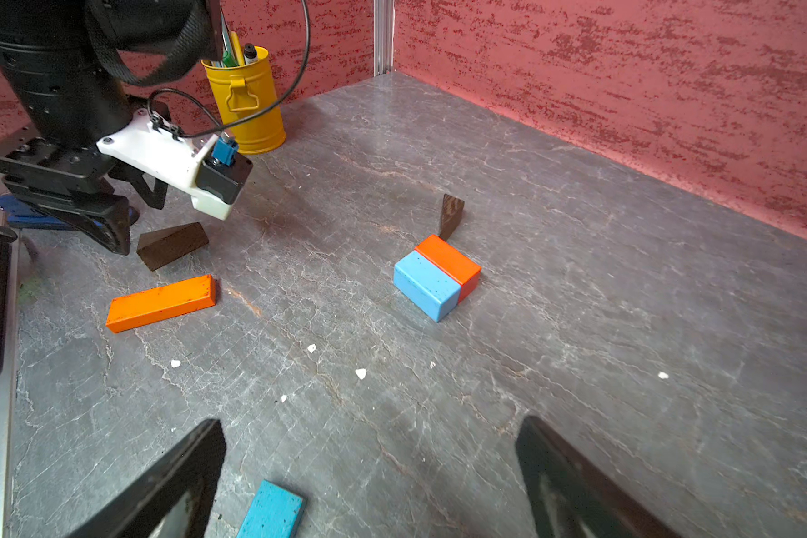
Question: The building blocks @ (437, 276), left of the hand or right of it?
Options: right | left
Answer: right

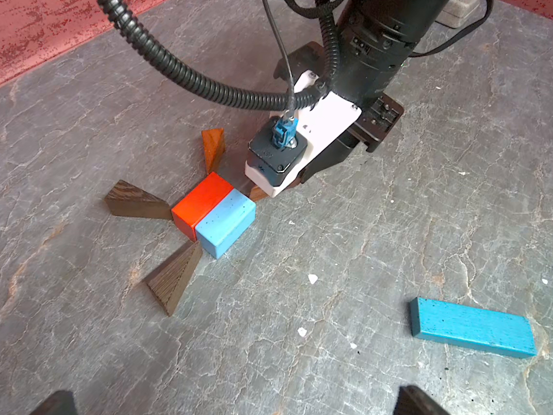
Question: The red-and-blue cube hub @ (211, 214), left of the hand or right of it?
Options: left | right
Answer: left

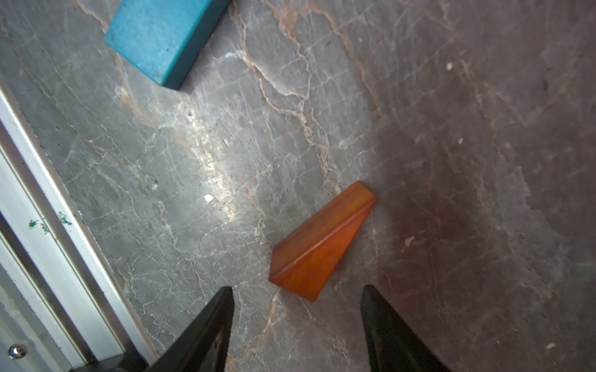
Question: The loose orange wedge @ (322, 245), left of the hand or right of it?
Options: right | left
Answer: right

